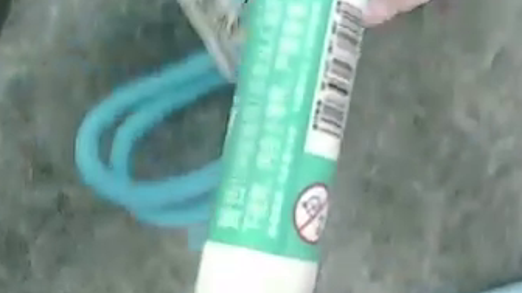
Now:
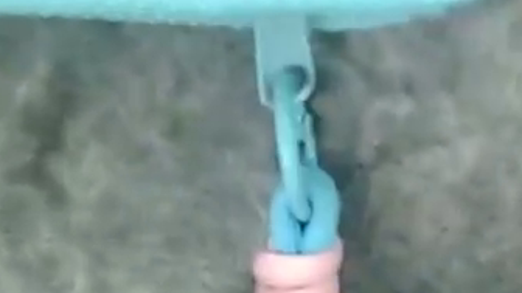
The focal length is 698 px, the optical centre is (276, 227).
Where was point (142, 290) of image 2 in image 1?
[357, 262]
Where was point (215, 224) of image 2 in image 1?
[400, 218]
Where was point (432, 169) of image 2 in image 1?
out of view
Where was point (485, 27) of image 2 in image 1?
out of view
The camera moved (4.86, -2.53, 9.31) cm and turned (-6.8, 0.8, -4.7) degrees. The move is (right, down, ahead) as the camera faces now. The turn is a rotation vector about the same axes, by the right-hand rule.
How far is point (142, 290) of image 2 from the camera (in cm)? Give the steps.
Match in image 1: (357, 262)
Lens distortion: small
Without the rotation = (357, 262) rotated by (6.8, -0.8, 4.7) degrees = (347, 185)
Shift in x = 347 − 142 = 205 px
Pixels from centre = 347 − 276 = 71 px
Depth = (focal length × move right − pixels from centre × move ahead) / shift = (698 × 4.86 − 71 × 9.31) / 205 = (3392.28 − 661.01) / 205 = 2731.27 / 205 = 13.3 cm
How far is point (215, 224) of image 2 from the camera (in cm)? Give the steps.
Match in image 1: (400, 218)
Lens distortion: small
Without the rotation = (400, 218) rotated by (6.8, -0.8, 4.7) degrees = (395, 145)
Shift in x = 395 − 215 = 180 px
Pixels from centre = 395 − 276 = 119 px
Depth = (focal length × move right − pixels from centre × move ahead) / shift = (698 × 4.86 − 119 × 9.31) / 180 = (3392.28 − 1107.89) / 180 = 2284.39 / 180 = 12.7 cm
